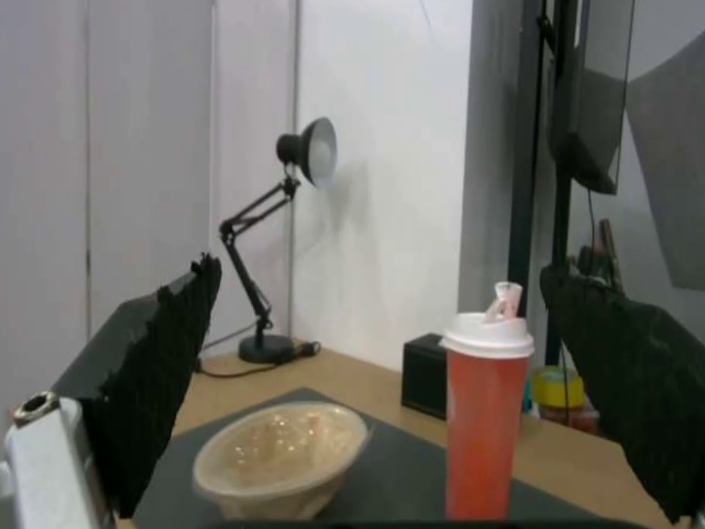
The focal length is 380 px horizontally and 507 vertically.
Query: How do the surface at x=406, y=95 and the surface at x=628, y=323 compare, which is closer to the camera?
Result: The surface at x=628, y=323
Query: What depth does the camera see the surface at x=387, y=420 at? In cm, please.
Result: 68.7 cm
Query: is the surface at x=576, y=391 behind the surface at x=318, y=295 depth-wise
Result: Nope
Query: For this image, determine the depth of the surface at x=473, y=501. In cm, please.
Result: 37.9 cm
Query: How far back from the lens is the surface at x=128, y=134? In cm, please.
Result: 110.4 cm
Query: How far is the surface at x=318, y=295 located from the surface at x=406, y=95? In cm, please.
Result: 48.0 cm
